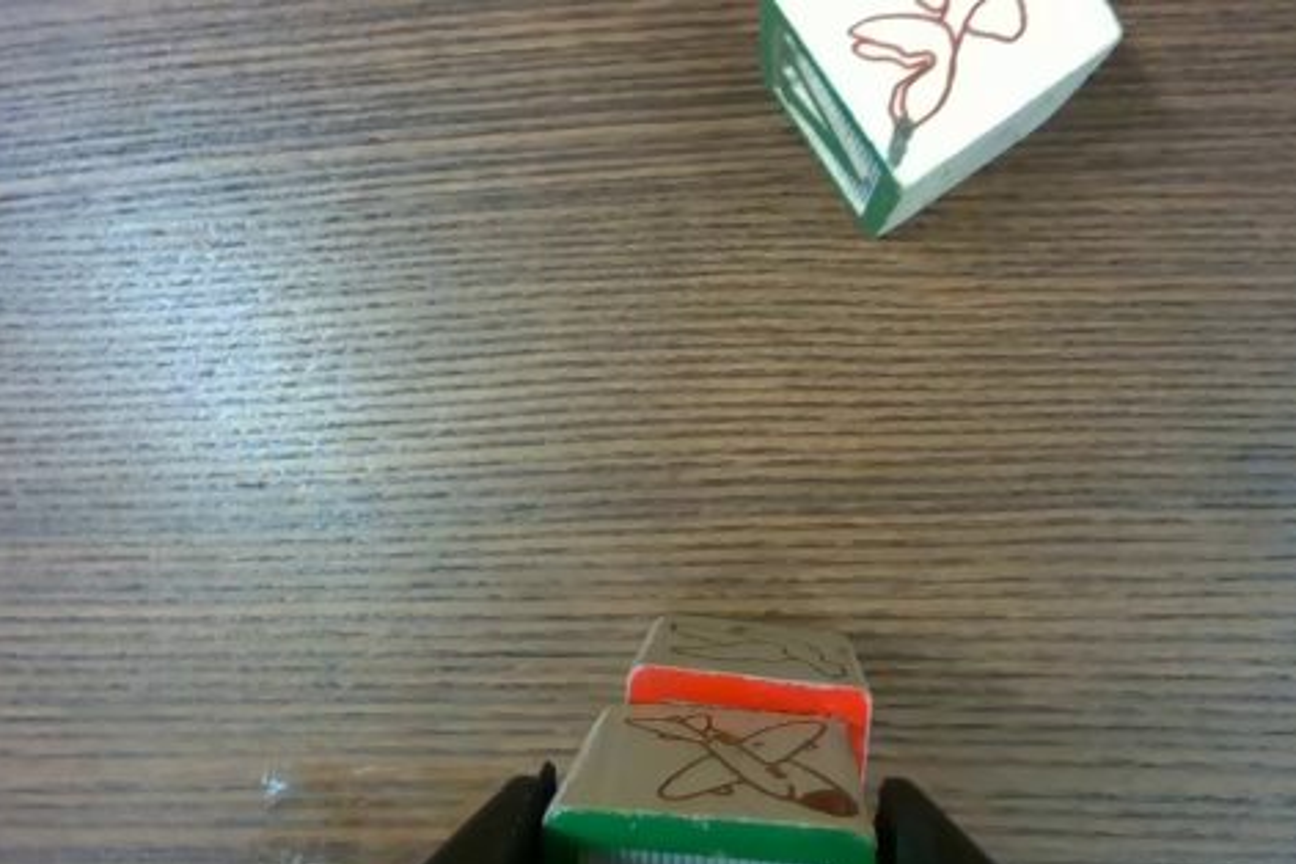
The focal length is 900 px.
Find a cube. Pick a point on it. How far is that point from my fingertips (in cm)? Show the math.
Where the fingertips would meet: pixel (710, 820), depth ≈ 9.5 cm
Cube: pixel (705, 821), depth ≈ 7.6 cm
Forward = object depth - fingertip depth = 7.6 - 9.5 = -1.9 cm
Right of the fingertips ≈ 0.0 cm
Down from the fingertips ≈ -0.7 cm
Total distance = √(forward² + right² + down²) = √((-1.9)² + 0.0² + (-0.7)²) = 2.0 cm
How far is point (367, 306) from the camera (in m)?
0.139
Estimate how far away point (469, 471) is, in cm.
14.0
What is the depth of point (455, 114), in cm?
13.6
